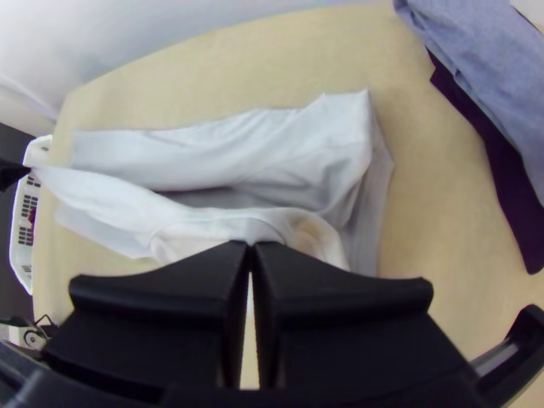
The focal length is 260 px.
Prompt: What distance separates the spot at (230, 180) from the spot at (45, 50)? Give it in cm. A rough figure will do.
Response: 74 cm

Prompt: How far back from the lens is the spot at (267, 100)? Give it in cm. A rough figure will do.
Response: 30 cm

Prompt: How far is the spot at (432, 149) from where the picture was taken? Give it in cm. A rough figure will do.
Response: 22 cm

Prompt: Between the spot at (434, 304) and the spot at (45, 50), which is at greater depth?
Response: the spot at (45, 50)

Prompt: At what distance from the camera does the spot at (383, 262) appear? Give it in cm. A rough figure will do.
Response: 23 cm

